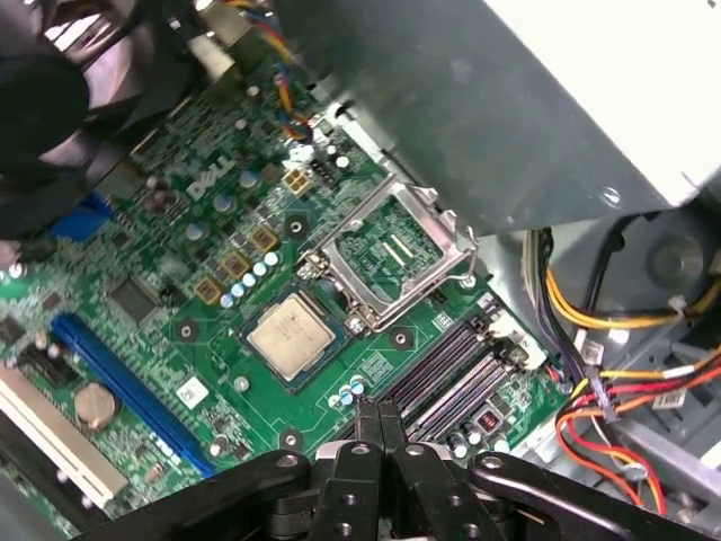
Question: Which one is more distant from the lens: the socket located at (388, 254) or the point at (414, 446)? Answer in JSON.
Answer: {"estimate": "socket located at (388, 254)"}

Question: Which one is more distant from the lens: the board located at (170, 282) or the point at (617, 184)? Answer in JSON.
Answer: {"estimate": "board located at (170, 282)"}

Question: Which one is more distant from the lens: the cpu located at (295, 335) or the point at (409, 469)? Answer in JSON.
Answer: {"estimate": "cpu located at (295, 335)"}

Question: Which one is more distant from the lens: the point at (420, 204) or the point at (100, 126)? Answer in JSON.
Answer: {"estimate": "point at (420, 204)"}

Question: depth of the point at (202, 116)
Measure in cm. Answer in JSON.
Answer: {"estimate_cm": 21.6}

